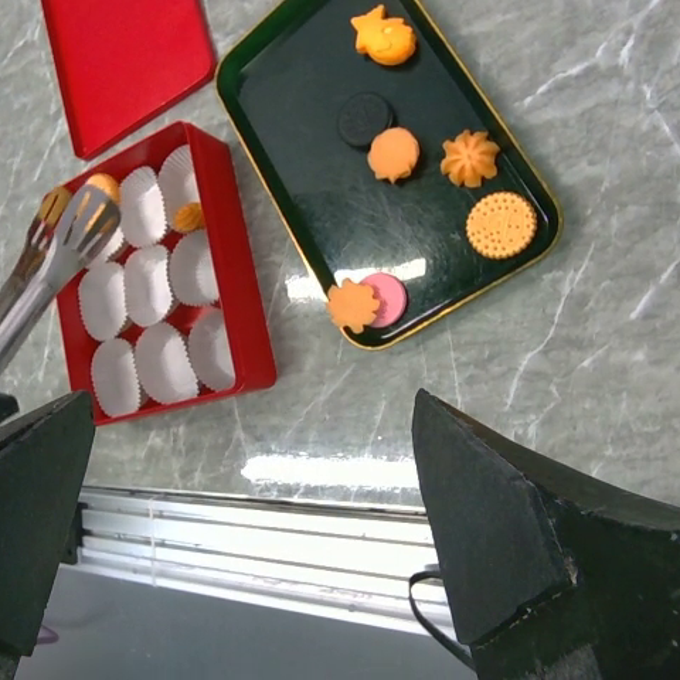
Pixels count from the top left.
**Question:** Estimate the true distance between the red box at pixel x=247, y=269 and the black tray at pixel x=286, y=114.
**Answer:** 147 millimetres

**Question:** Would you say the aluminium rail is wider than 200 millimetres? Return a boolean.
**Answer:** False

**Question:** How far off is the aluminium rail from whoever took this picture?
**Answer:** 510 millimetres

